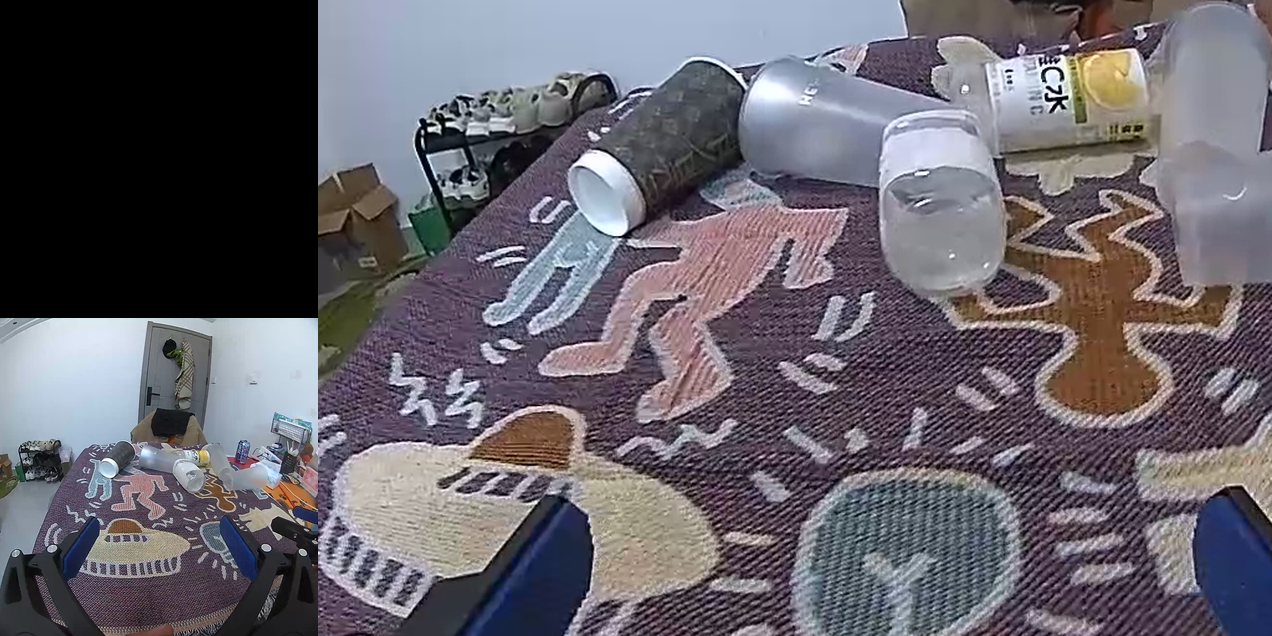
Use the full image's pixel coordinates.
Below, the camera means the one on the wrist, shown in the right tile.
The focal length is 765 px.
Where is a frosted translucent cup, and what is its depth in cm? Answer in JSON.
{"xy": [823, 137], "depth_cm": 48.9}
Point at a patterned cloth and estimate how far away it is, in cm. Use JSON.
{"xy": [965, 420], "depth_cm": 31.2}
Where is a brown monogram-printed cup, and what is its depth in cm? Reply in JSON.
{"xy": [657, 159], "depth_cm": 50.3}
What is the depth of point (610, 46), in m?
1.98
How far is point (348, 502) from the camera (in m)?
0.30
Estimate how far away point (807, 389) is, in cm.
34.4
